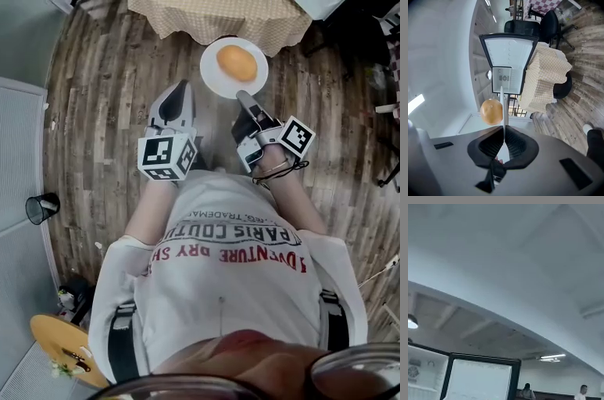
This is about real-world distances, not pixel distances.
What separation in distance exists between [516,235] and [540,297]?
1258 millimetres

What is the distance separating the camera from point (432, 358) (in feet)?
2.714

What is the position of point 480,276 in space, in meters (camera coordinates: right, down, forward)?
(-0.385, -0.412, 2.369)

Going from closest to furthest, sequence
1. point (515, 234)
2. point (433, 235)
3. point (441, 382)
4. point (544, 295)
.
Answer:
point (441, 382) < point (433, 235) < point (515, 234) < point (544, 295)

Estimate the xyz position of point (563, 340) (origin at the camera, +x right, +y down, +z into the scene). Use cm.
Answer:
(129.4, 76.9, 323.1)

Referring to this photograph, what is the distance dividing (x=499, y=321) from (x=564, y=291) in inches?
88.41

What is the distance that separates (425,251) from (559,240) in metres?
2.362

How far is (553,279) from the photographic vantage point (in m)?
3.651

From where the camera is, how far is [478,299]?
2.130 metres

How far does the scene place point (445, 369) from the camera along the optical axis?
0.746m

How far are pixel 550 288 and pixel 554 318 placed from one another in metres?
0.688

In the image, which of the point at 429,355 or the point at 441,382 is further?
the point at 429,355

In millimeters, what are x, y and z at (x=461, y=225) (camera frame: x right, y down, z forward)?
(-683, -1417, 2562)

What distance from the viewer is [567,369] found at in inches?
198.17

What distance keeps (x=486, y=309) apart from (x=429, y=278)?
0.912m

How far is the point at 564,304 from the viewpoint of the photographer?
3703mm

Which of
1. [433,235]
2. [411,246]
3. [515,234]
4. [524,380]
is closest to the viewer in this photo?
[411,246]

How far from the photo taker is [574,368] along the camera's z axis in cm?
501.2

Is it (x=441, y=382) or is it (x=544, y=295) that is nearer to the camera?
(x=441, y=382)

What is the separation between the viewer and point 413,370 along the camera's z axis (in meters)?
0.769

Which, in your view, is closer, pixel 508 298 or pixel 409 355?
pixel 409 355

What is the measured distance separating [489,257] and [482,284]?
640 millimetres

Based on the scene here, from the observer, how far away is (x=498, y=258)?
280.6 centimetres
